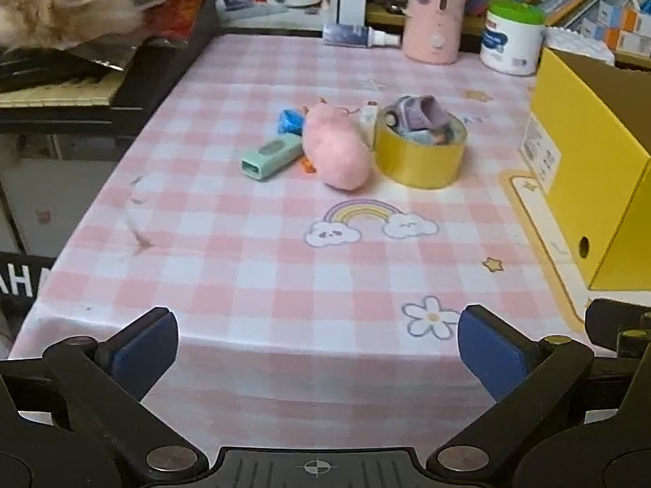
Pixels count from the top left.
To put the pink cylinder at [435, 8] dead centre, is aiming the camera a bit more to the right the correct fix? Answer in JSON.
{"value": "yes"}

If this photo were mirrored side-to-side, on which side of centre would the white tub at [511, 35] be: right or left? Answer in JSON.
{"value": "left"}

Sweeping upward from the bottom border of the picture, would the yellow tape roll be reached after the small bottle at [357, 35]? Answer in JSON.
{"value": "no"}

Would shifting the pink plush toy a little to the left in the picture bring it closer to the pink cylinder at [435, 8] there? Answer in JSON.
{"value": "no"}

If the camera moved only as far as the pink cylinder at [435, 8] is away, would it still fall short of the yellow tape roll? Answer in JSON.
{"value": "no"}

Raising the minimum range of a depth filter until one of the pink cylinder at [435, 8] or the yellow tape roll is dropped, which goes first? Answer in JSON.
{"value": "the yellow tape roll"}

